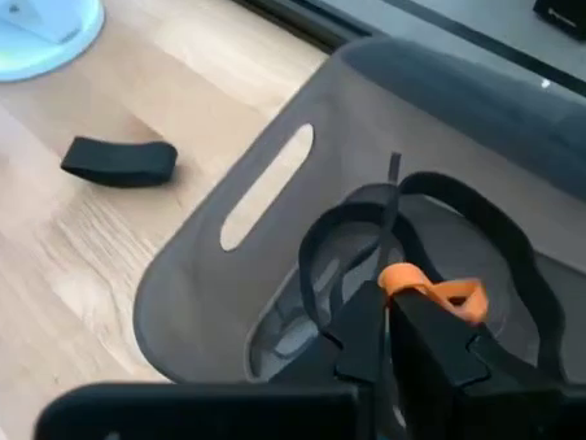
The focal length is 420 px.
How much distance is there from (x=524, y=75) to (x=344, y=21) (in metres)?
1.373

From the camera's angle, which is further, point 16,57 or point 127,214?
point 16,57

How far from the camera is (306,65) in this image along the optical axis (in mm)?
270

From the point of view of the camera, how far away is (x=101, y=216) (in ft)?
0.759

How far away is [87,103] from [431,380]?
0.896 ft

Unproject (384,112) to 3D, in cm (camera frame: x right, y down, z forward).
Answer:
(4.0, -4.7, 18.0)

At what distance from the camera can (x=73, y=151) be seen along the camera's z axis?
0.231 meters

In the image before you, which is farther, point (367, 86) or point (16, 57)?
point (16, 57)

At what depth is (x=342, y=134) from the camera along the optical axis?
0.181m

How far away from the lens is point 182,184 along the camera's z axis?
9.25 inches

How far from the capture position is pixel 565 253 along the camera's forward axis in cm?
18.0

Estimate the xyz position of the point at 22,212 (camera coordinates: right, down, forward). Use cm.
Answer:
(-14.2, -0.4, 23.9)

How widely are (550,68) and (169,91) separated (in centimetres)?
150.7

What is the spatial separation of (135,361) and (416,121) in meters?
0.162

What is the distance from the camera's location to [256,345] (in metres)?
0.185

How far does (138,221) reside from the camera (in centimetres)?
22.7

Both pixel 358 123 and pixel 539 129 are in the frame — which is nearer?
pixel 539 129

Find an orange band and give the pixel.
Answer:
(436, 292)
